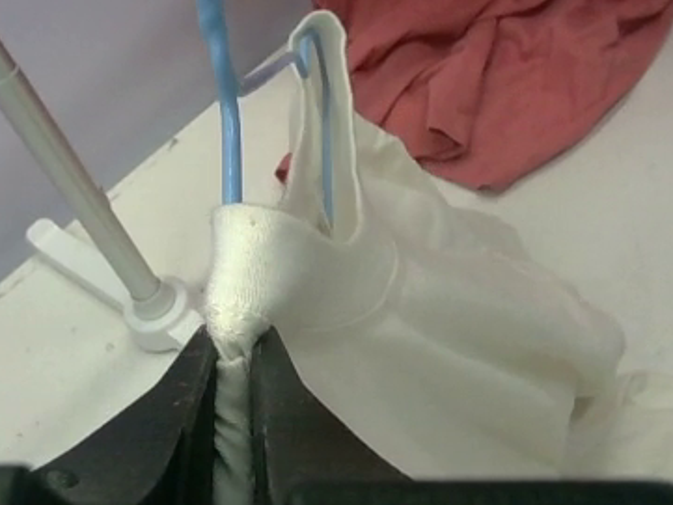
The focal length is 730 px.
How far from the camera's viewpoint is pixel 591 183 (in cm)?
57.9

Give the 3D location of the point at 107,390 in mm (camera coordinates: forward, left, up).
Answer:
(566, 184, -110)

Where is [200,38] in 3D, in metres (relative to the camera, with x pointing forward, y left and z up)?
(0.747, 0.142, 0.223)

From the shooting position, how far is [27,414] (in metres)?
0.571

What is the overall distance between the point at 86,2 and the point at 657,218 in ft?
1.681

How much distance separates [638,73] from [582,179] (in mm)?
121

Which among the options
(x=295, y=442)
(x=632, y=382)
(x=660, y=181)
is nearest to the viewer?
(x=295, y=442)

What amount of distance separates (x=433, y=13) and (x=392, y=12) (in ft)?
0.140

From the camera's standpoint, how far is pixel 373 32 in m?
0.686

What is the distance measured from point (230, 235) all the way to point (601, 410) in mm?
389

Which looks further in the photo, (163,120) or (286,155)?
(163,120)

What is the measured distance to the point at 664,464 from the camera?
0.436 meters

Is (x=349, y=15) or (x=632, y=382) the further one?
(x=349, y=15)

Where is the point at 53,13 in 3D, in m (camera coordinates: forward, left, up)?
(0.629, 0.254, 0.214)

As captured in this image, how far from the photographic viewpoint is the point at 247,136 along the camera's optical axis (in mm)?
715

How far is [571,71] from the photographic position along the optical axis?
24.81 inches

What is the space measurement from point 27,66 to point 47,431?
0.324 metres

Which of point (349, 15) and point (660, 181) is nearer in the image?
point (660, 181)

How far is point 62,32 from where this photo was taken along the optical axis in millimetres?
642

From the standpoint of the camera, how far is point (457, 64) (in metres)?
0.645

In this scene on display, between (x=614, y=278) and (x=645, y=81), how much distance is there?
0.206 metres

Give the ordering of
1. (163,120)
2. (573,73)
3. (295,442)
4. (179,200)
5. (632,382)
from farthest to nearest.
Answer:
(163,120)
(179,200)
(573,73)
(632,382)
(295,442)

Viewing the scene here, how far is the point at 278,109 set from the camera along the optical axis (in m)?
0.730
